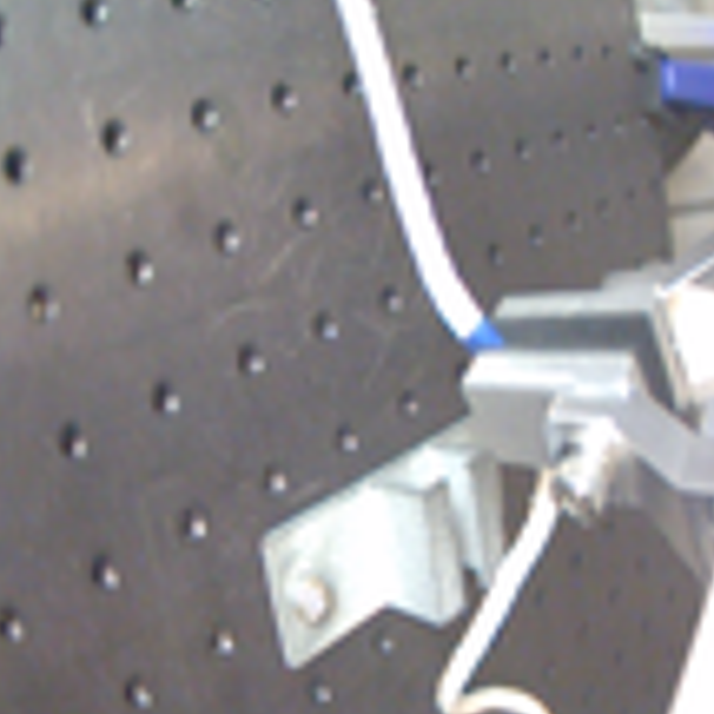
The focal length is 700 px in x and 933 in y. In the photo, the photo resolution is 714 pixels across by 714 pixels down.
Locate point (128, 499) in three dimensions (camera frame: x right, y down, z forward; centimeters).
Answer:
(-5.6, 2.6, 16.6)

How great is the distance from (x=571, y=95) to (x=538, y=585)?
0.15 meters

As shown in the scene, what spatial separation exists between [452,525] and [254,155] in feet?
0.33

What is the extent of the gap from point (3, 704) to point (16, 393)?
0.183 ft

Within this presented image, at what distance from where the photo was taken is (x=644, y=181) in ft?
1.00

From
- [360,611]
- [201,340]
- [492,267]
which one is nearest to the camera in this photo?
[201,340]

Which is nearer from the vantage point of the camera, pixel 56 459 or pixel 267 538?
pixel 56 459

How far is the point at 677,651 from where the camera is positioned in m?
0.32

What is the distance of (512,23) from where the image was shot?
0.830 feet

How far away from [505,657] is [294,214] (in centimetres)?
14.2

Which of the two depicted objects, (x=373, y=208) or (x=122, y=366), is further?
(x=373, y=208)

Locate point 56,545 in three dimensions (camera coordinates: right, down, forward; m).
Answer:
(-0.072, 0.033, 0.155)

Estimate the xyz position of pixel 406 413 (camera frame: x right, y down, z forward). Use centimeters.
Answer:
(1.6, 1.3, 22.0)

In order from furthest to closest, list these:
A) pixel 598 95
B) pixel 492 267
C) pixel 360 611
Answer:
pixel 598 95 > pixel 492 267 > pixel 360 611

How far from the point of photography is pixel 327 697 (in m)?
0.20

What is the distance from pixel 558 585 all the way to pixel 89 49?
8.53 inches

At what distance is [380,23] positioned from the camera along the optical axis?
215mm

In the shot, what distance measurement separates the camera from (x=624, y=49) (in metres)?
0.30

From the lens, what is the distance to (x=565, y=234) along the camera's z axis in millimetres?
268

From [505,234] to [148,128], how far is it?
0.431 ft

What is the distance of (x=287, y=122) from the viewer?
19.5 cm

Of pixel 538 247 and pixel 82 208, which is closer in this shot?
pixel 82 208

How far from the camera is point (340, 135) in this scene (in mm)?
205
